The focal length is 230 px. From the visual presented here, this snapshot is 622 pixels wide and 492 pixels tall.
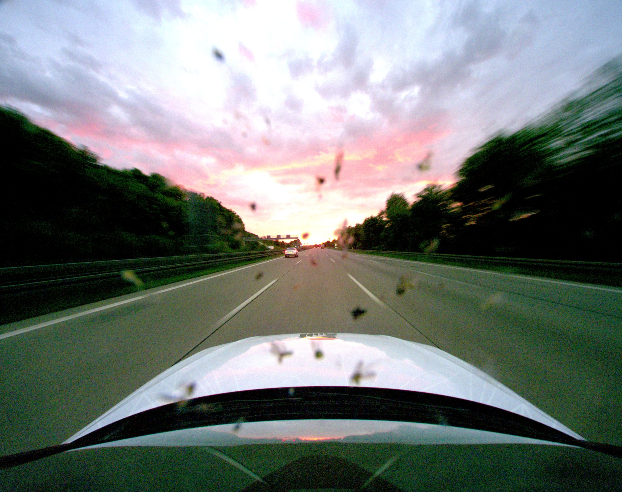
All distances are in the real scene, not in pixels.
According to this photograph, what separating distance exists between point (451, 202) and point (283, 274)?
1892 cm

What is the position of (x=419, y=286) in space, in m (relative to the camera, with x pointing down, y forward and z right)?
(1.54, 8.69, 3.88)

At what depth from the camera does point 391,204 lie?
48023 mm

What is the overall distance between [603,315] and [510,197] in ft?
46.5

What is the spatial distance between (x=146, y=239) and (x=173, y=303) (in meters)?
47.6

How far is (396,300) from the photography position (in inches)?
256

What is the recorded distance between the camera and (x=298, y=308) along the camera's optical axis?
19.7ft

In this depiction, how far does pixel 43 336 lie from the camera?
13.8 feet

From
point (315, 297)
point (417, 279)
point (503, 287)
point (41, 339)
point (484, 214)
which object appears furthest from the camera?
point (484, 214)

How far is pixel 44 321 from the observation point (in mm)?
5182

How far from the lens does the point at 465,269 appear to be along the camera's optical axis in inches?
559

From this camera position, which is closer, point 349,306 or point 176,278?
point 349,306

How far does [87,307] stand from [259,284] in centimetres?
516

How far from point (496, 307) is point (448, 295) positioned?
5.01 ft

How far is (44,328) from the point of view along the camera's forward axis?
15.6 ft

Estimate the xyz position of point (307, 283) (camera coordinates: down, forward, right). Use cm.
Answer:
(163, 1002, -33)

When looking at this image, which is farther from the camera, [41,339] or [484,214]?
[484,214]

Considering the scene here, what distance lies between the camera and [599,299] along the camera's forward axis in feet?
19.8

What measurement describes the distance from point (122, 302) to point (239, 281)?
178 inches

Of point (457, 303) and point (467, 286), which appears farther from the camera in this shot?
point (467, 286)

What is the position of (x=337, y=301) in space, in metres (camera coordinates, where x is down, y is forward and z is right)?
(1.57, 6.56, 0.61)

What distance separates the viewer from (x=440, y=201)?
28.3 metres

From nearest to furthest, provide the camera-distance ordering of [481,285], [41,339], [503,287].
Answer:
[41,339], [503,287], [481,285]
